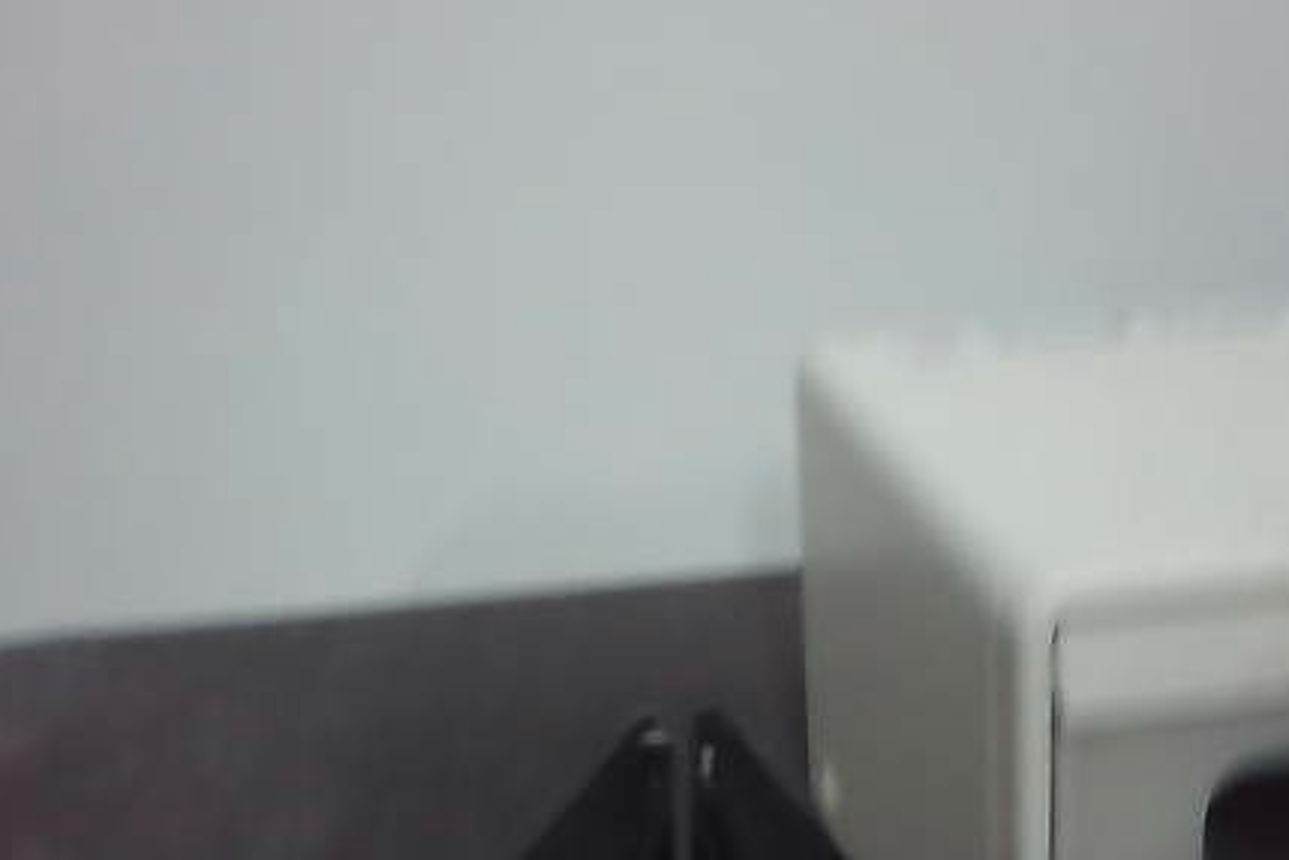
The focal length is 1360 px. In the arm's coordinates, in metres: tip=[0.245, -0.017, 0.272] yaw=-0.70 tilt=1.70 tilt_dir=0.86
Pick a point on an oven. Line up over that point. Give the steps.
Oven: at (962, 605)
Going straight down, the gripper lands: below the image
Error right in the image ~ 0.056 m
Error up in the image ~ 0.156 m
Image right, in the arm's axes = (cos(yaw), sin(yaw)) = (cos(-0.70), sin(-0.70)) = (0.765, -0.644)
Image up, in the arm's axes = (-sin(yaw), cos(yaw)) = (0.644, 0.765)
Move = error right * image right + error up * image up = 0.056 * (0.765, -0.644) + 0.156 * (0.644, 0.765) = (0.143, 0.083) m
New position = tip + move = (0.245, -0.017) + (0.143, 0.083) = (0.388, 0.066) m
Distance to move = sqrt(0.143**2 + 0.083**2) = 0.165 m
Lined up before the move (within 0.02 m)? 0.165 >= 0.02, so no
